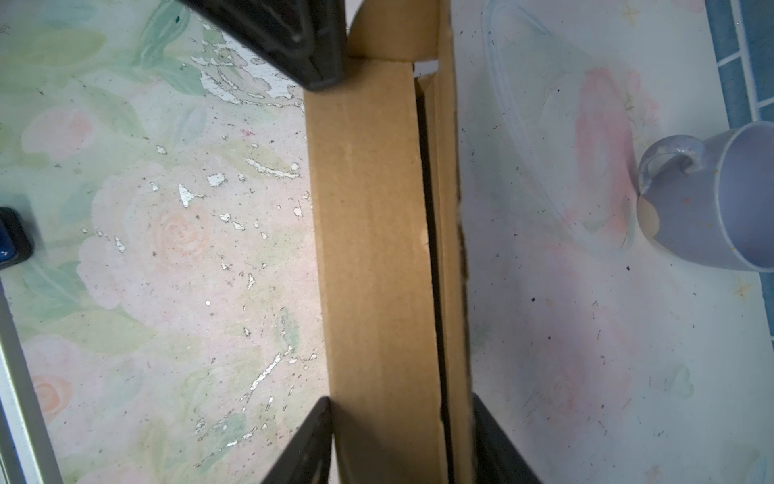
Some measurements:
Viewed through the wrist-mounted camera, the lavender mug is displaced vertically from the gripper's boresight by 21 millimetres up.
Along its own axes, the gripper should go toward the box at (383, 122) by 2 millimetres left and 83 millimetres up.
For the fingertips to be even with the lavender mug, the arm must advance 152 millimetres.
